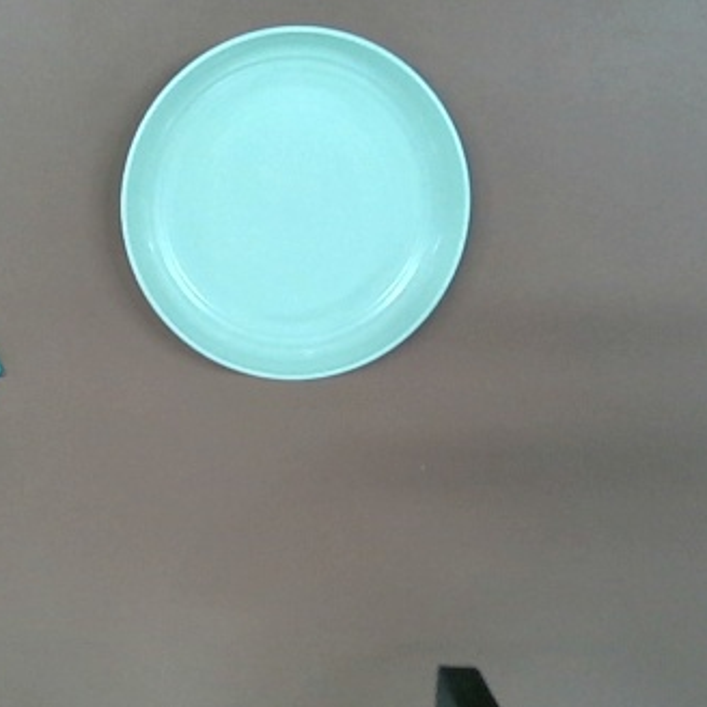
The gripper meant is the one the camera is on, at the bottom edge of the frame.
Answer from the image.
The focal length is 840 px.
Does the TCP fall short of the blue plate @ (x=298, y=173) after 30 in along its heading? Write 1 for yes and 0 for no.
0
